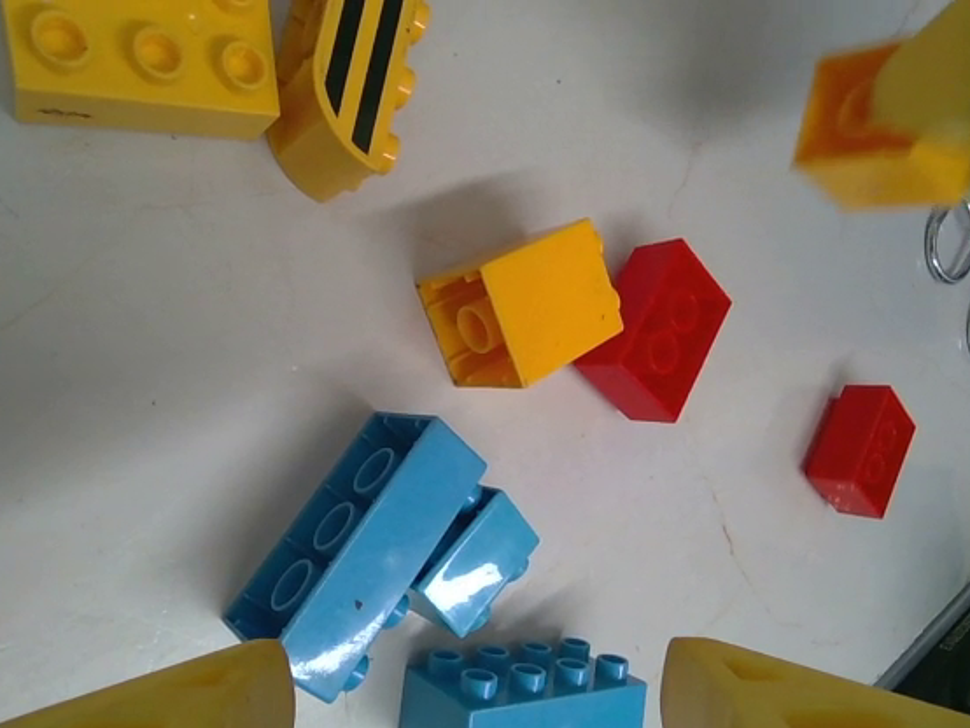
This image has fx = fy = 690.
Operator: Which way must the blue brick seen at (482, 555) move to reach the yellow cube seen at (871, 167), left or right?
Robot: right
Operator: If the yellow brick seen at (142, 65) stays put, which way does the blue block seen at (492, 716) go to reach it, right or left?
Robot: left
Operator: To drag the blue block seen at (492, 716) across to the yellow brick seen at (142, 65), does it go up or down in the image?
Robot: up
Operator: Would the fingertips stop short of the yellow brick seen at (142, 65) with the gripper advancing 6.3 in? (Y/N)
Robot: N.
